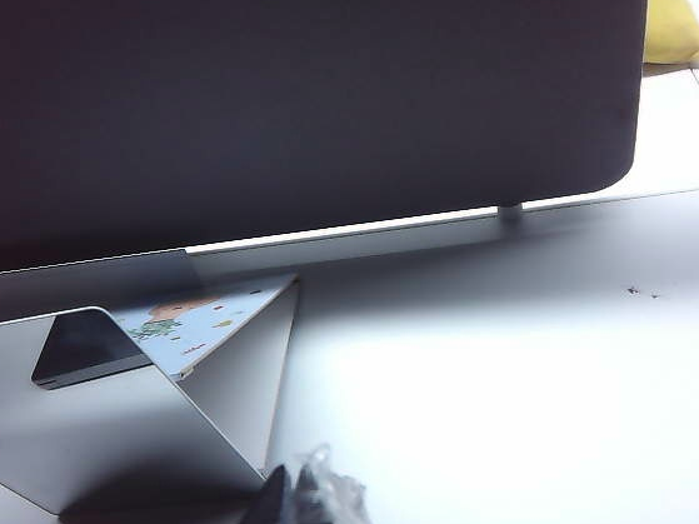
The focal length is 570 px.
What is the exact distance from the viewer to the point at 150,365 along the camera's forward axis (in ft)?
1.01

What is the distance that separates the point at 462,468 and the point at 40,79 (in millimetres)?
459

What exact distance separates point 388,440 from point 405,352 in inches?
3.11

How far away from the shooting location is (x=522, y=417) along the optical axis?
421 mm

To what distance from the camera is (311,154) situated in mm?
499

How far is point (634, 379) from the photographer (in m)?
0.41

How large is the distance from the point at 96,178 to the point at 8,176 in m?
0.09

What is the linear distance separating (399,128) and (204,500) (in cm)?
33.7

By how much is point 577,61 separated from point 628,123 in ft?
0.25

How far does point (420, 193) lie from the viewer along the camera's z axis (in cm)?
52.2

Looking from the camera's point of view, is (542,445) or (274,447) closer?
(542,445)

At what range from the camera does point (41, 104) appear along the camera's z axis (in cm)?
49.7

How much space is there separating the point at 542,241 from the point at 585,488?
22.1cm

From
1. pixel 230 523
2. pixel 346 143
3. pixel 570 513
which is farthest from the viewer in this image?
pixel 346 143

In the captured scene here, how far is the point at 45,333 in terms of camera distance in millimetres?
290

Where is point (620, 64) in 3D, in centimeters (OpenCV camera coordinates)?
(19.4, -14.2, 40.6)

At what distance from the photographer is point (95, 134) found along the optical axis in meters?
0.52

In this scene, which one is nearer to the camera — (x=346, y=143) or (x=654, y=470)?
(x=654, y=470)

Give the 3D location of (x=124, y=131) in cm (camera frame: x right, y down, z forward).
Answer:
(-20.3, -11.8, 51.2)

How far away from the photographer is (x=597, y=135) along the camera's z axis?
0.46 m

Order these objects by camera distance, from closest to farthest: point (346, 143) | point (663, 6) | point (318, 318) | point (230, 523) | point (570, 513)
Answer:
point (570, 513) < point (230, 523) < point (346, 143) < point (318, 318) < point (663, 6)

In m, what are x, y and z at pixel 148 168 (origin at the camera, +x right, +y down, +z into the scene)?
(-0.193, -0.090, 0.542)

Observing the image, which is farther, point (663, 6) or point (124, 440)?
point (663, 6)
